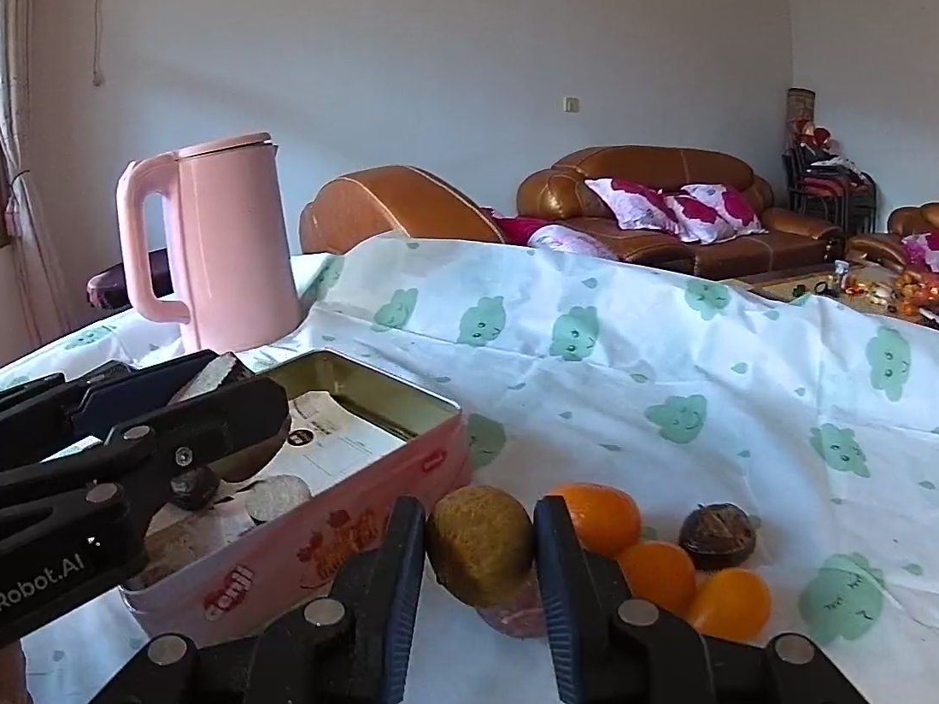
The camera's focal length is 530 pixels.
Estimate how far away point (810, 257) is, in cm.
274.6
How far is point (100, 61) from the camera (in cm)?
159.2
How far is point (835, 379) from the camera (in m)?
0.35
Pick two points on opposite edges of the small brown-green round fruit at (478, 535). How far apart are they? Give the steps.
Actual size ≈ 2.8 cm
Edges: (462, 487), (501, 603)
Apparent size = sqrt((501 - 462)^2 + (603 - 487)^2) = 122 px
